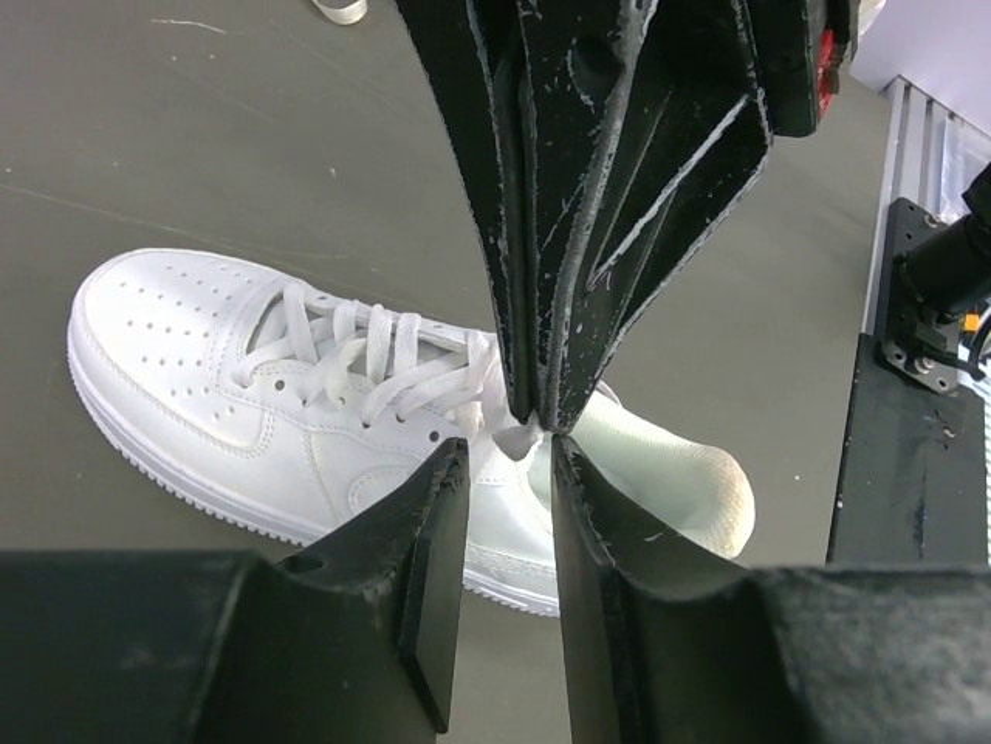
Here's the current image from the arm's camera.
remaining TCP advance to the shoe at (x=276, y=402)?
About 5.5 centimeters.
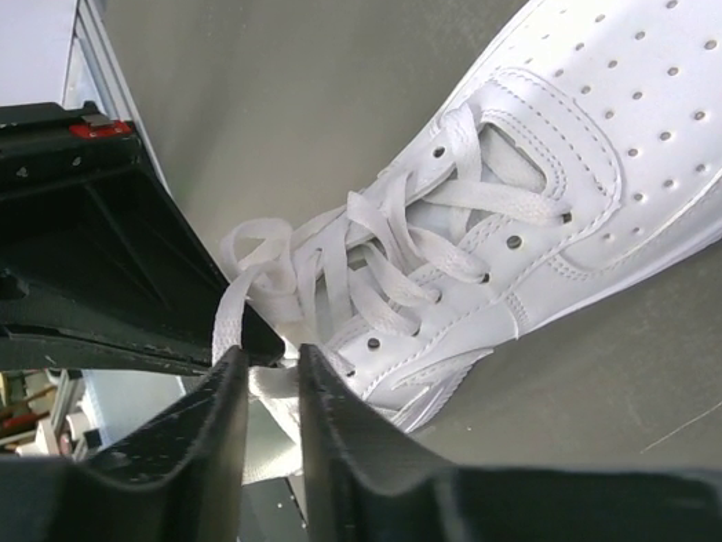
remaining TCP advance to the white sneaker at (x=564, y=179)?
About 2.7 centimeters.
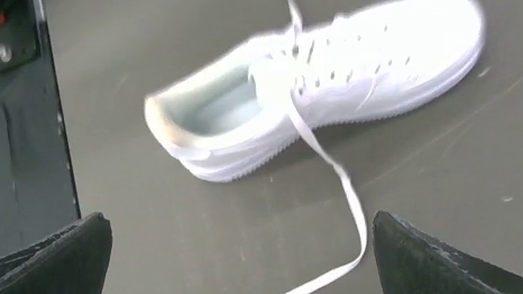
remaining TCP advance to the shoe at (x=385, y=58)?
About 18.4 centimeters.
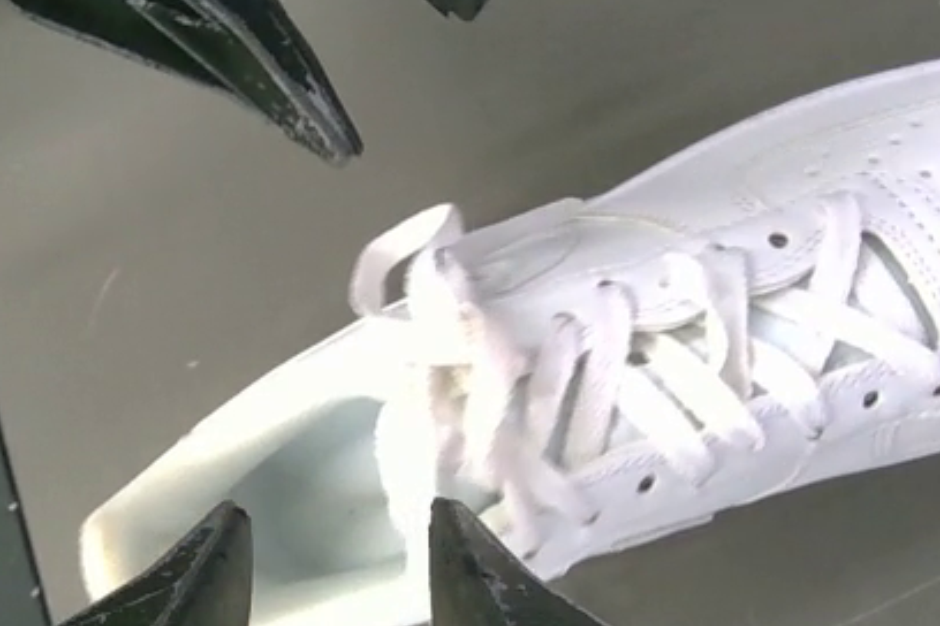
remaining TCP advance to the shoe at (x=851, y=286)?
About 6.0 centimeters.
